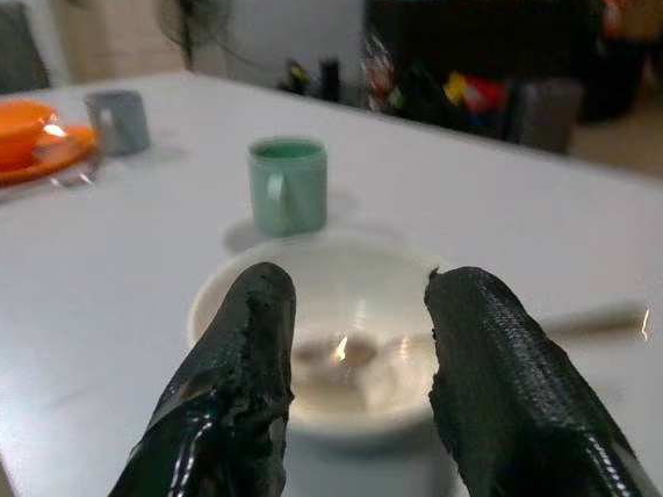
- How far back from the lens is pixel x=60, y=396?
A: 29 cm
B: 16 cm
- A
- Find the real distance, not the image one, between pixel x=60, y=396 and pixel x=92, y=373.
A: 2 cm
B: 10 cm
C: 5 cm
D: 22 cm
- A
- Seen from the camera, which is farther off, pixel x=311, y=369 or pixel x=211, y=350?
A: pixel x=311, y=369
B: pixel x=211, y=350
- A
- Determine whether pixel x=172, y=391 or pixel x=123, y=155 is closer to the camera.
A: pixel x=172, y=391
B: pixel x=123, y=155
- A
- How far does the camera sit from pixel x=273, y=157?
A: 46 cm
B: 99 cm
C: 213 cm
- A
